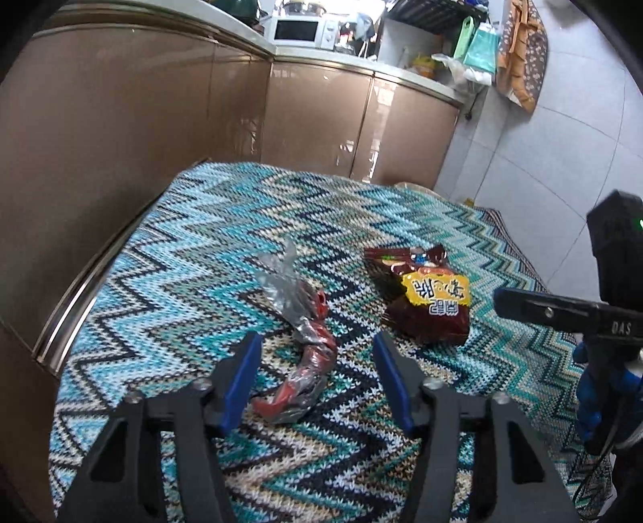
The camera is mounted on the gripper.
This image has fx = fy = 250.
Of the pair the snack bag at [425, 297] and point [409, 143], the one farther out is point [409, 143].
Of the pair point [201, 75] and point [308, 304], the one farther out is point [201, 75].
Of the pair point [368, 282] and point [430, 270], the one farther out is point [368, 282].
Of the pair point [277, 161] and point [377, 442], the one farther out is point [277, 161].
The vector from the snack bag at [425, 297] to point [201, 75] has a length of 0.565 m.
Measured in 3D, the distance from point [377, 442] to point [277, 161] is 1.209 m.
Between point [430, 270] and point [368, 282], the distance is 0.058 m.
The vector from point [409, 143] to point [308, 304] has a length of 1.159 m.
